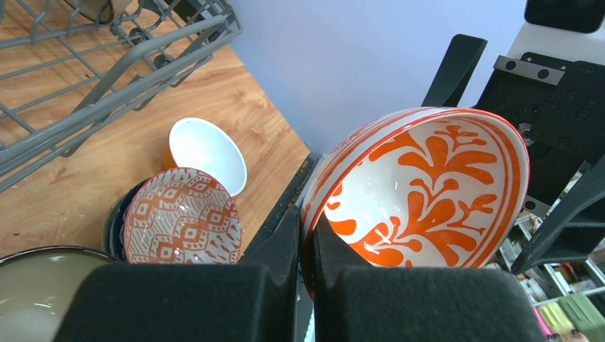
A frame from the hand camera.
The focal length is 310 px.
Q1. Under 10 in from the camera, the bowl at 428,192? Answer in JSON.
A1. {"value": true}

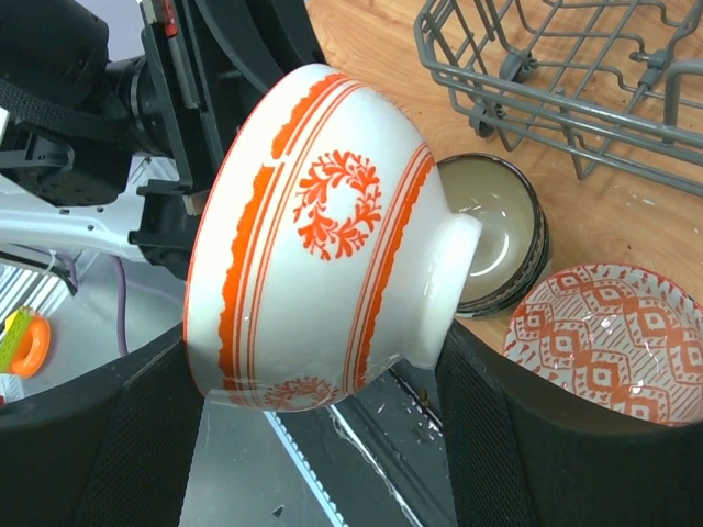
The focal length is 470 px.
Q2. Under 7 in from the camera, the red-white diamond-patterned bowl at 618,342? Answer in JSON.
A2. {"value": false}

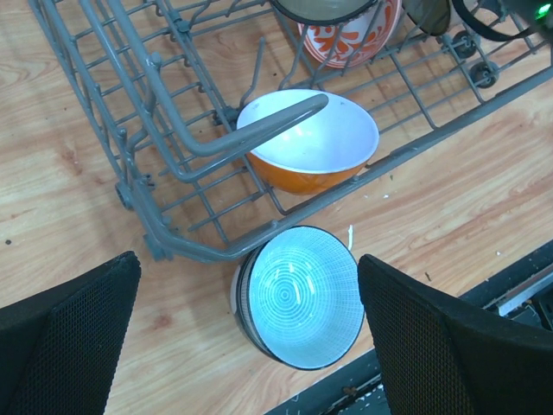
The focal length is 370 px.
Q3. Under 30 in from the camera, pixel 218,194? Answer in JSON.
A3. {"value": true}

